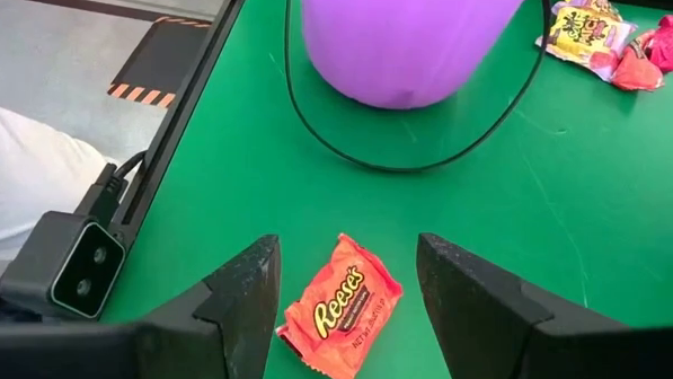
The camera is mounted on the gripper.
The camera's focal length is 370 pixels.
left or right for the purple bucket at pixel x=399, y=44 right
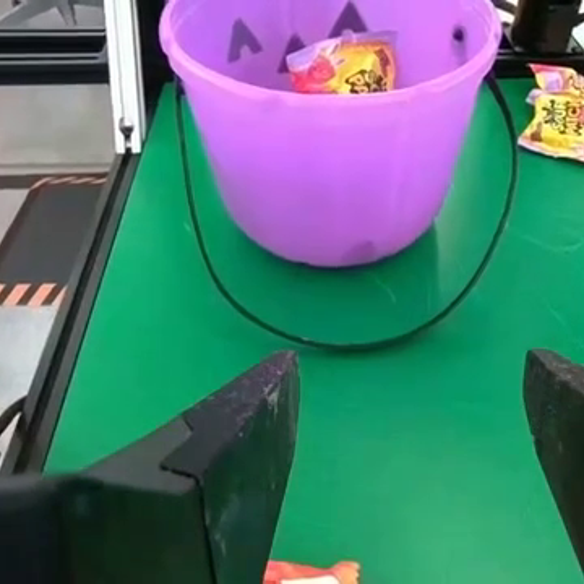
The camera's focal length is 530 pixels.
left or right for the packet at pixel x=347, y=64 left
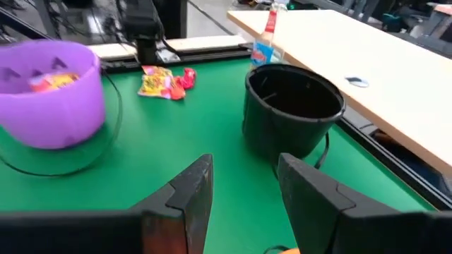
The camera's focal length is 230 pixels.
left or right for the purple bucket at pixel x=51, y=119 left
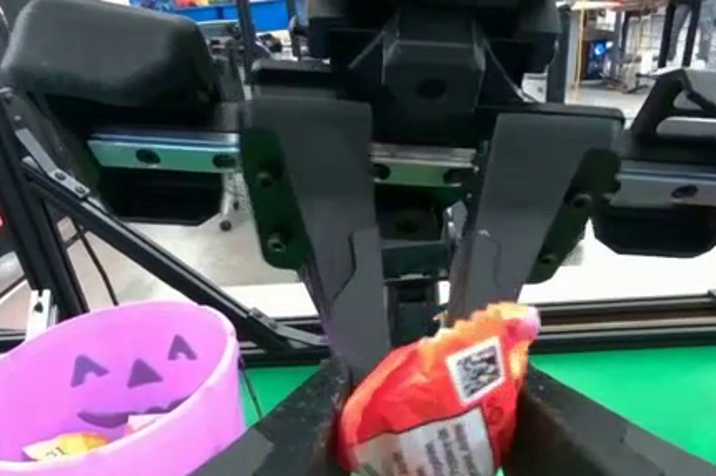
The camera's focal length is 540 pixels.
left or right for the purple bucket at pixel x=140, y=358 left
